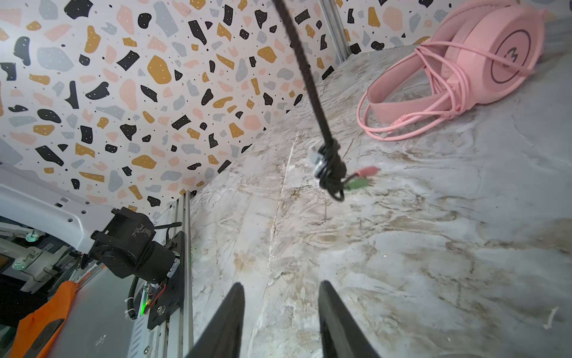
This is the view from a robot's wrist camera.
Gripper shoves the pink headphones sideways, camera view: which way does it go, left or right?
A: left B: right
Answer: B: right
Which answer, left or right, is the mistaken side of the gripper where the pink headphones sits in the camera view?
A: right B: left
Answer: B: left
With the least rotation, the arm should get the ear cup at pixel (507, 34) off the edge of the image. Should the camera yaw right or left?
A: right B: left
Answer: B: left
